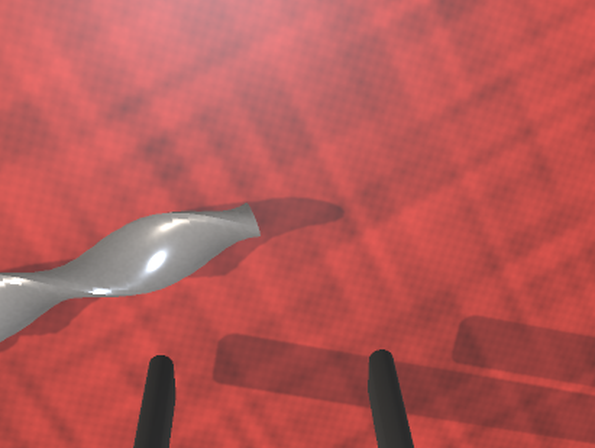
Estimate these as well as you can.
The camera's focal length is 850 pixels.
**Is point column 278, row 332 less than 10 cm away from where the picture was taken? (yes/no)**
No

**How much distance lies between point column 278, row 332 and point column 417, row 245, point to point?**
3.1 cm

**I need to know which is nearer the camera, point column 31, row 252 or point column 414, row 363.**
Point column 31, row 252

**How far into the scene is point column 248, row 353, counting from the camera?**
16.1 cm

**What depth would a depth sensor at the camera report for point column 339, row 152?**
15.2 cm

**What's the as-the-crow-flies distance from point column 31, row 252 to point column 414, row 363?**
7.7 cm

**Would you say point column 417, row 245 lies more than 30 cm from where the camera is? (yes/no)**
No

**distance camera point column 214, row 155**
14.7 cm

